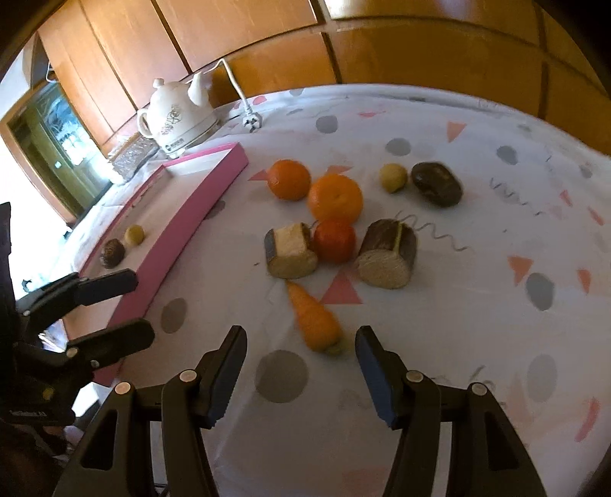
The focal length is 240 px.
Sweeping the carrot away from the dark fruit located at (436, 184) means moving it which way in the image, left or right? Left.
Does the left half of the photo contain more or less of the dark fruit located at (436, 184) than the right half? Less.
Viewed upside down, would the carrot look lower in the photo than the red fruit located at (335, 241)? No.
